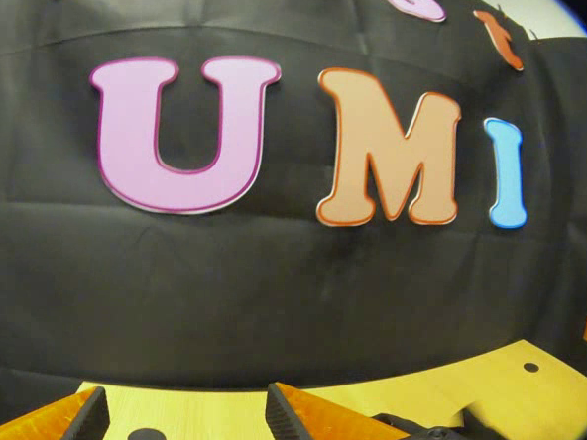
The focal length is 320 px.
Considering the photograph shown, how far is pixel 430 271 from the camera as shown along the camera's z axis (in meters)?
0.59

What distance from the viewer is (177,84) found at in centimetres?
44.8

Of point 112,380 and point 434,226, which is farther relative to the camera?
point 434,226

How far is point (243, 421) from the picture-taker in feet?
1.13

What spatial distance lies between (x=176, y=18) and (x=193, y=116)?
9.69 inches

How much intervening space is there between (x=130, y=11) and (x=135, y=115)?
27.9 centimetres

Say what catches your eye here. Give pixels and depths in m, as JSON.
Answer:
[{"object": "wooden table", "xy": [199, 433], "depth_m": 0.304}]

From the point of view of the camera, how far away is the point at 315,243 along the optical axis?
1.697 feet

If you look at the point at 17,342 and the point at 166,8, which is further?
the point at 166,8

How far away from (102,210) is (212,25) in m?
0.43

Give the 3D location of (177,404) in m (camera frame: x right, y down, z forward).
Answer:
(-0.143, 0.302, 0.355)

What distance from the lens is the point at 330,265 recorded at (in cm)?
52.6

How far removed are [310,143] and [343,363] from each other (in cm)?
45.0

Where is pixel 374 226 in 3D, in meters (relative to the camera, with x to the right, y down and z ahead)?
(0.144, 0.011, 0.544)

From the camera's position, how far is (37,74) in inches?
14.78

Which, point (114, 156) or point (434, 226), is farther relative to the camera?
point (434, 226)

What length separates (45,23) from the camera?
373 millimetres

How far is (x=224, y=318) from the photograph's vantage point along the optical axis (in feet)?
1.55
